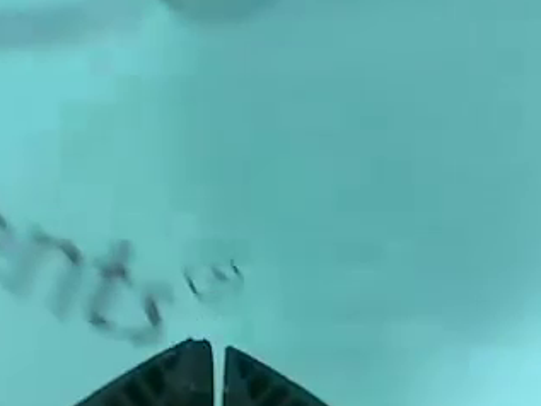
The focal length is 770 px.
Prompt: How far away from the viewer does pixel (104, 24) sit?
Response: Depth: 13.0 centimeters.

Prompt: Which of these is closer to the viewer: pixel (162, 227) or pixel (181, 376)?
Response: That would be pixel (181, 376).

Prompt: distance camera pixel (55, 81)
Response: 13.4 centimeters from the camera.

